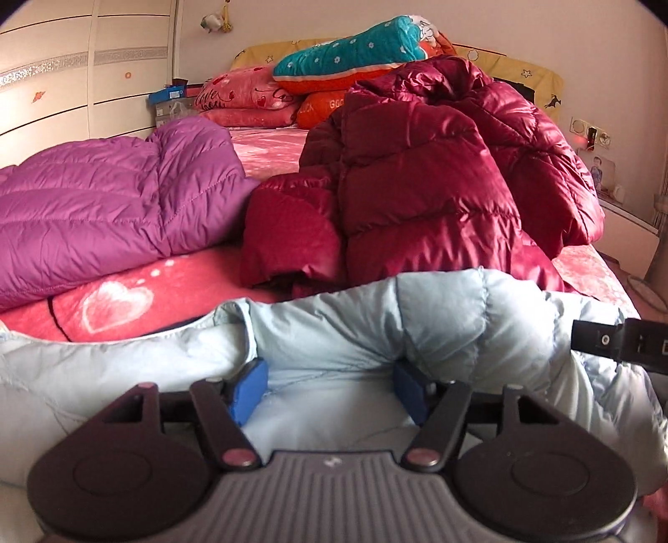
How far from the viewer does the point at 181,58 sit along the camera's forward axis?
1.720 metres

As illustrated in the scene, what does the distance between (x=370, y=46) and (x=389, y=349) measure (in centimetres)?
104.0

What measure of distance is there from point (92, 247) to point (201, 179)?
0.099 meters

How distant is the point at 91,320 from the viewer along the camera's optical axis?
0.516 feet

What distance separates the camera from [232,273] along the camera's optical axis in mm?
204

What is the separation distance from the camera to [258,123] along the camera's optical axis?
117.6 centimetres

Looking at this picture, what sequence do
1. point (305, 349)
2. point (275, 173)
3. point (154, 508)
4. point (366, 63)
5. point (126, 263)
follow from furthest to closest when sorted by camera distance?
point (366, 63), point (275, 173), point (126, 263), point (305, 349), point (154, 508)

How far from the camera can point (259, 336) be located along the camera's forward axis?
0.132m

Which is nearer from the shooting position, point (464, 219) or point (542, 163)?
point (464, 219)

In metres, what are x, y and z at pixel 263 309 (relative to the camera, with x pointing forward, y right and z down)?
(0.139, -0.030, 0.008)

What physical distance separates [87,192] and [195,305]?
0.152 metres

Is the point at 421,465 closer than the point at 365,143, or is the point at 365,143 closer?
the point at 421,465

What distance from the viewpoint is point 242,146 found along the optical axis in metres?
0.688

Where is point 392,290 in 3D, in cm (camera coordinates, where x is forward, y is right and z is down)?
(12.5, 2.5, -0.1)

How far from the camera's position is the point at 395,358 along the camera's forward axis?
0.127 m

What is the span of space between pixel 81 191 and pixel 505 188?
306 millimetres

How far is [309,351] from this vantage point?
0.421 feet
